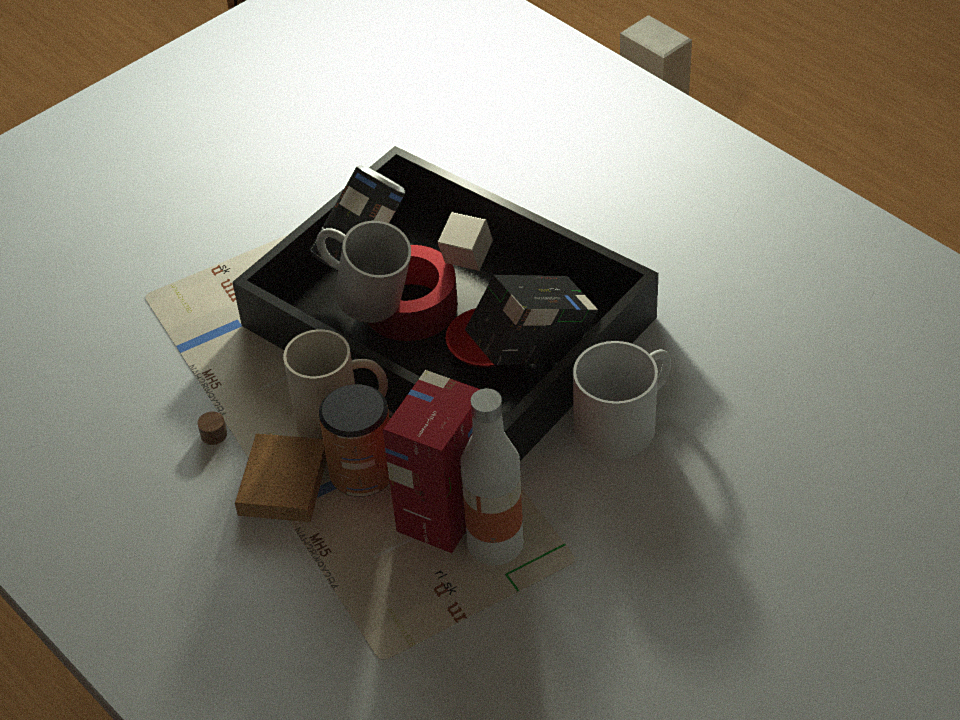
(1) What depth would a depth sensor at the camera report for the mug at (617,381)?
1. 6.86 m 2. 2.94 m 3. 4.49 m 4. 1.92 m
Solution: 4
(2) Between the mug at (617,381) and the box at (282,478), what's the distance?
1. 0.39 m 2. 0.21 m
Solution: 1
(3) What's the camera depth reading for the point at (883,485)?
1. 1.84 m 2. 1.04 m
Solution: 1
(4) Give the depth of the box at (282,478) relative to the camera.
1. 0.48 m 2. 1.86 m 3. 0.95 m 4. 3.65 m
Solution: 2
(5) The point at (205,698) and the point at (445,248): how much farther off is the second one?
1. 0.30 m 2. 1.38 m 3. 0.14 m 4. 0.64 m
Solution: 1
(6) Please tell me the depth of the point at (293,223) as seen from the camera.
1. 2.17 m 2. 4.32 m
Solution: 1
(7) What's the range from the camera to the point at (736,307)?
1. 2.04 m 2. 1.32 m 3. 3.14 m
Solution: 1
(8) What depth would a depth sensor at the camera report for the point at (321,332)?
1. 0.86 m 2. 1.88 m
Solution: 2
